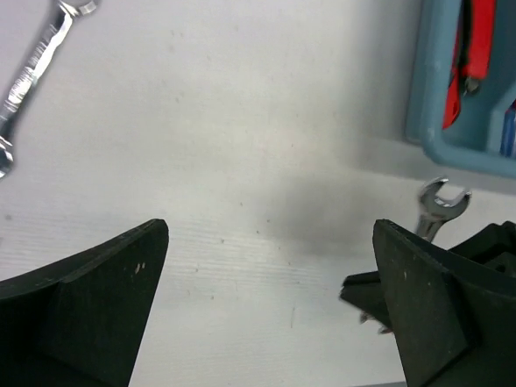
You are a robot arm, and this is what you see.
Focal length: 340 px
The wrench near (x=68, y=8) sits 25 centimetres from the gripper's fingertips.
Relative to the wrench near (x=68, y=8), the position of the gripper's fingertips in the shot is lower.
